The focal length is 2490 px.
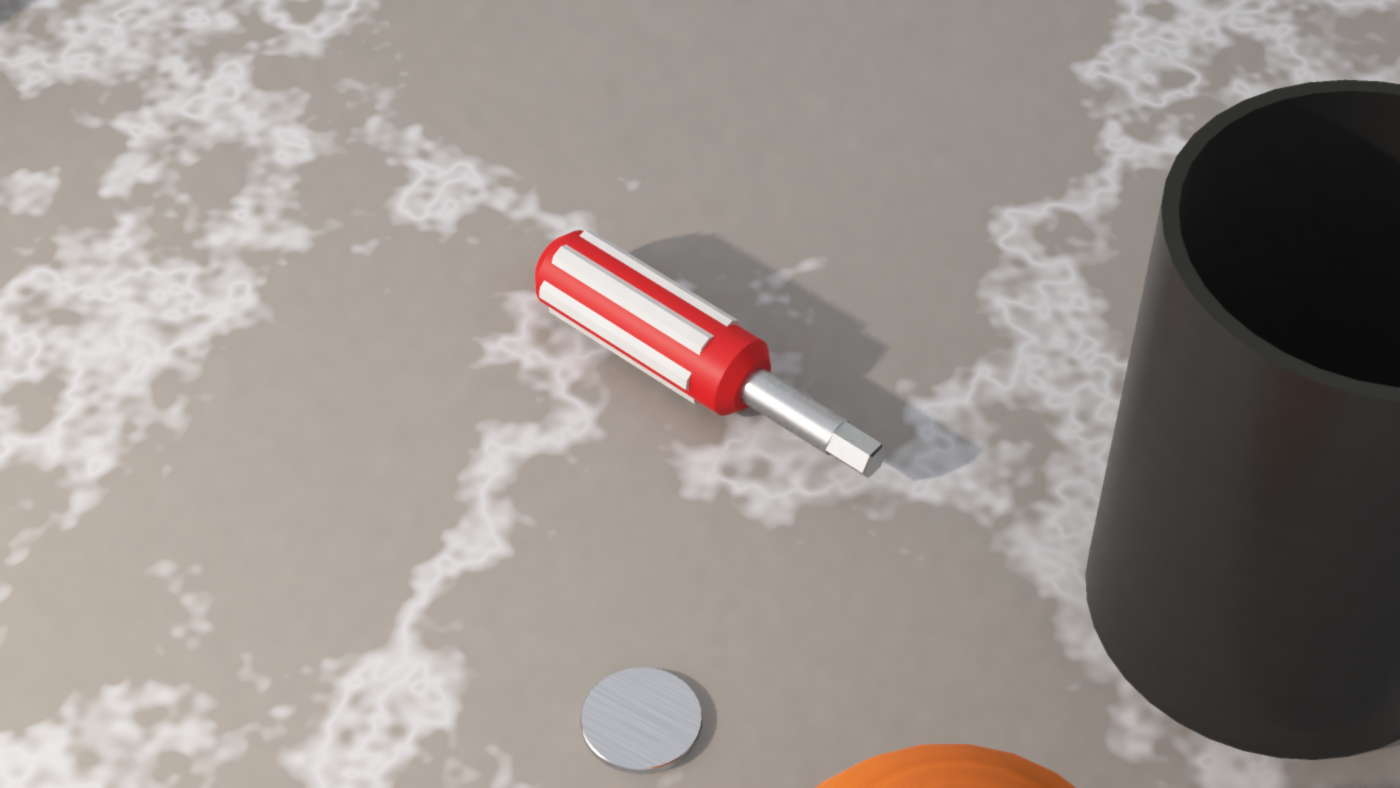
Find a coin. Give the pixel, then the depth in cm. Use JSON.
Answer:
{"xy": [641, 720], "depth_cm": 48.3}

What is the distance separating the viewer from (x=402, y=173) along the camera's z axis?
58.5cm

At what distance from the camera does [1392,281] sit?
1.583ft

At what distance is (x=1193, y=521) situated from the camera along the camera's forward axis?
44.6cm

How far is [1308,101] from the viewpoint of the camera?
451 millimetres

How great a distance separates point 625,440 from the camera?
0.53 meters

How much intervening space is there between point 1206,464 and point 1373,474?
1.20 inches

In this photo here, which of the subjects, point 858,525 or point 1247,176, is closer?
point 1247,176

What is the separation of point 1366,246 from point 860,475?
0.376ft

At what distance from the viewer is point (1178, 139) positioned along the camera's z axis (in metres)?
0.59

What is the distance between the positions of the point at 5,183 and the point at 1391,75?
0.33m

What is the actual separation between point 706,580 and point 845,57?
0.16m

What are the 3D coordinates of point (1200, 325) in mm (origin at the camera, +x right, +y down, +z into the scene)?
(84, -11, 418)

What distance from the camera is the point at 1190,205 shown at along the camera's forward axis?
45.1cm

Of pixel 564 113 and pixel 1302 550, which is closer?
pixel 1302 550

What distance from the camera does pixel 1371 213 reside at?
0.47 meters

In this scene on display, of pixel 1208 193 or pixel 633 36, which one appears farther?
pixel 633 36

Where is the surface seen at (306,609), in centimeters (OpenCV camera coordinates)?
(-7.9, 4.3, 50.2)
